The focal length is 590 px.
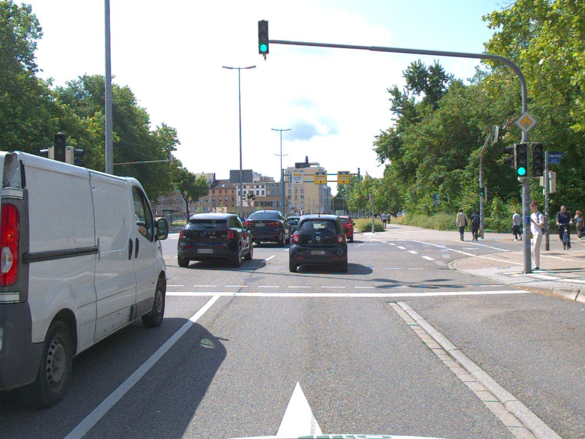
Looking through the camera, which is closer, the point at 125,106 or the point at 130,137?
the point at 130,137

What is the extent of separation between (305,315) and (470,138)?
1744 inches

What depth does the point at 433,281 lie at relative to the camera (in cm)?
1404

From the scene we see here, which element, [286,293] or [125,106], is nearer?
[286,293]

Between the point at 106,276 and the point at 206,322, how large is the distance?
2.80 meters

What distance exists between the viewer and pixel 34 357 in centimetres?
438

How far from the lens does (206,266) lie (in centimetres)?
1753

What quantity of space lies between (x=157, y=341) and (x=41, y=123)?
35.9 metres

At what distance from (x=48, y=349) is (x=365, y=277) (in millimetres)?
11110

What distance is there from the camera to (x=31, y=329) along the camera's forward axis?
420cm

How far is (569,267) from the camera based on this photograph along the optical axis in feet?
50.8

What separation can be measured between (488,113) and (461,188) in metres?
6.33

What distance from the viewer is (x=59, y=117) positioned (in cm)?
4418

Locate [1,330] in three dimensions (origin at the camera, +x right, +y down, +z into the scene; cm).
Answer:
(-186, 68, 385)

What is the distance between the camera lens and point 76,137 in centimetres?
4190

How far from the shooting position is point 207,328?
812 centimetres

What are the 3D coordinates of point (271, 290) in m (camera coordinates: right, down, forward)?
(-0.43, 1.41, 12.40)

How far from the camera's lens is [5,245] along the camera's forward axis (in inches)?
155

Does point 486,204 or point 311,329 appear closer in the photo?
point 311,329

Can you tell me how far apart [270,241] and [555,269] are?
1518cm

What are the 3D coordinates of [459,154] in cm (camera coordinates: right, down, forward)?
(1491, -550, 5236)

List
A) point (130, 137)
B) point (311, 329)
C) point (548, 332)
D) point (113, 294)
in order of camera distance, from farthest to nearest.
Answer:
point (130, 137) → point (311, 329) → point (548, 332) → point (113, 294)

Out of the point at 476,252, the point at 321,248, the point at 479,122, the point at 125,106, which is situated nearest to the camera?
the point at 321,248
